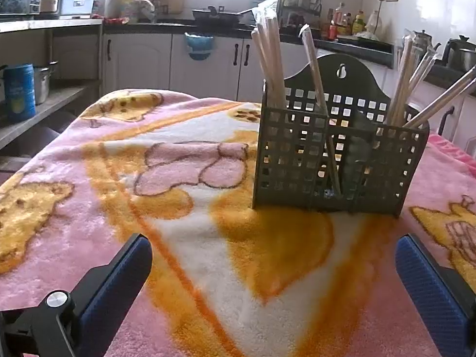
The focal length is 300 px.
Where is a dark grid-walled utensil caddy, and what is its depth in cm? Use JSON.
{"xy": [378, 156], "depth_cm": 30.1}
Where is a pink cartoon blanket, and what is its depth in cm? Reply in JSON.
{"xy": [273, 334], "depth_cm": 17.3}
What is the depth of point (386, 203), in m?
0.32
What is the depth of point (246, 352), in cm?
15.7
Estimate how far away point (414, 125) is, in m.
0.29
